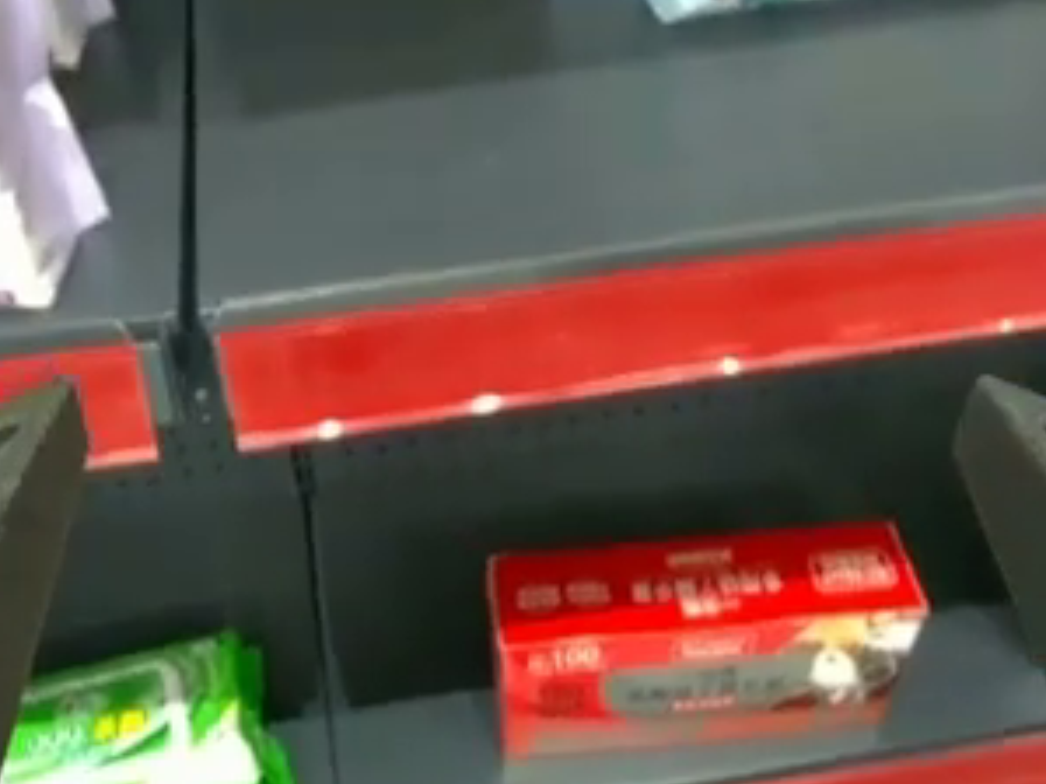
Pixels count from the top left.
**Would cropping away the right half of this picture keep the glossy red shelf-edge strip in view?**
No.

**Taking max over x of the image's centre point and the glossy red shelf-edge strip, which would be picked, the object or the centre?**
The object.

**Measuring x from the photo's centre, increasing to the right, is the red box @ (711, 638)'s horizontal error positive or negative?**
Positive.

